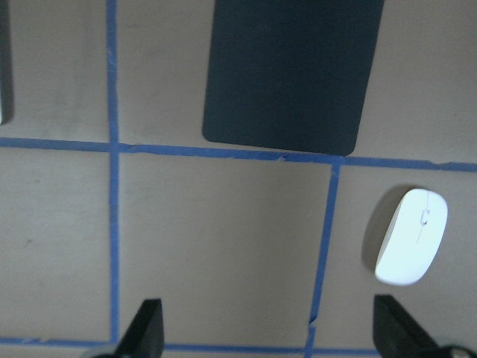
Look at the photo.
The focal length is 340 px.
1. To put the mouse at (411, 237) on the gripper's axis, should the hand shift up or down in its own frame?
down
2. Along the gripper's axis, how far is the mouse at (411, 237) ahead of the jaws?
8.3 inches
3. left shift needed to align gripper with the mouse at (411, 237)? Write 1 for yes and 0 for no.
0
